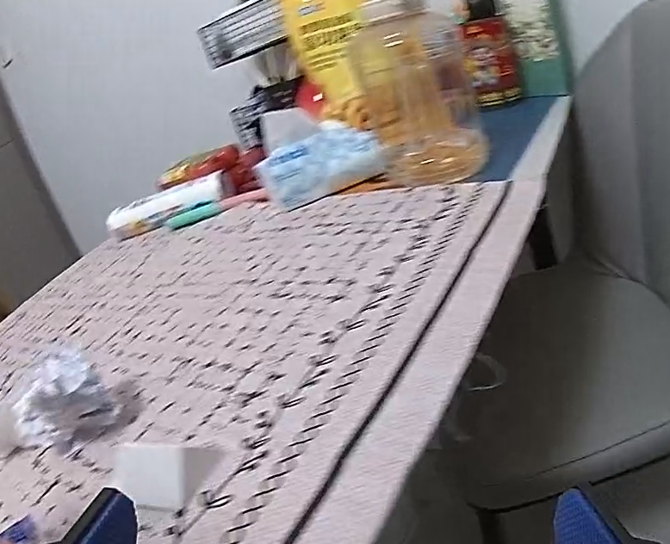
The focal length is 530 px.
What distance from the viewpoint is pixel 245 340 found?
38.7 centimetres

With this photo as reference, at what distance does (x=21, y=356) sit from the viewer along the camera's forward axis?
20.45 inches

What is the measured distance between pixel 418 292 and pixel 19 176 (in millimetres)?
1992

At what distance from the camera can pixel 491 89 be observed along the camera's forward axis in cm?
78.1

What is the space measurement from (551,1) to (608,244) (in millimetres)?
418

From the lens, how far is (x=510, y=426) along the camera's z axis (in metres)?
0.610

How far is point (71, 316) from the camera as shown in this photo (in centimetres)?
56.8

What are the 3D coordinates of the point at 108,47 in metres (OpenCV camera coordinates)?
(-0.650, -0.667, 1.340)

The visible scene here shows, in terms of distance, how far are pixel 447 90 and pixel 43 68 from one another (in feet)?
5.203

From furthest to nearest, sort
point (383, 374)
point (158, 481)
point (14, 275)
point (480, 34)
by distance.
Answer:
point (14, 275)
point (480, 34)
point (383, 374)
point (158, 481)

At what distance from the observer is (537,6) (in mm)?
728

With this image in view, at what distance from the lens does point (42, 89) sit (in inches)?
62.45

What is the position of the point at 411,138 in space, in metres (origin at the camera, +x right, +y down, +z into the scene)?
(0.079, -0.143, 0.545)

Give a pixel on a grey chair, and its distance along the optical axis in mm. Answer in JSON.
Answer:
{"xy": [644, 264], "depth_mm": 758}

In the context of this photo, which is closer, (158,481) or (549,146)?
(158,481)

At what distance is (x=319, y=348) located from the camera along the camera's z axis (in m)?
0.348

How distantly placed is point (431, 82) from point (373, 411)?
367 millimetres

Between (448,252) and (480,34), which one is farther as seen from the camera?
(480,34)
